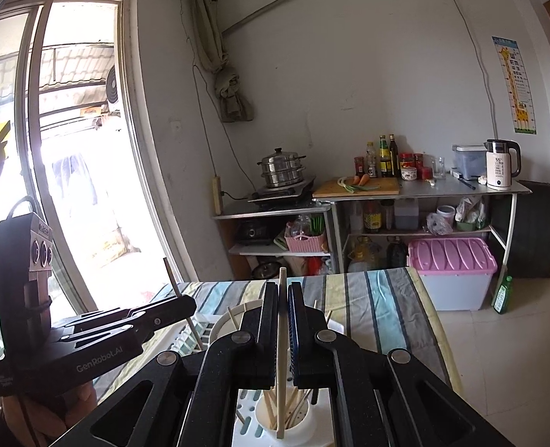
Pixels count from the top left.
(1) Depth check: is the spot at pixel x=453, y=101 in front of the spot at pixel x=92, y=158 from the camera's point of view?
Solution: yep
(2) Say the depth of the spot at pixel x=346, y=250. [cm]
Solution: 140 cm
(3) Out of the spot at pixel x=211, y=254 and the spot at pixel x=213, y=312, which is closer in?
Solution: the spot at pixel x=213, y=312
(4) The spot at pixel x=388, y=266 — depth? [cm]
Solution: 146 cm
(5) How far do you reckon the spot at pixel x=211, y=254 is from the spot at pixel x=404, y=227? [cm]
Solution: 122 cm
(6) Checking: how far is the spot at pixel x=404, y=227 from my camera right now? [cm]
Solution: 132 cm
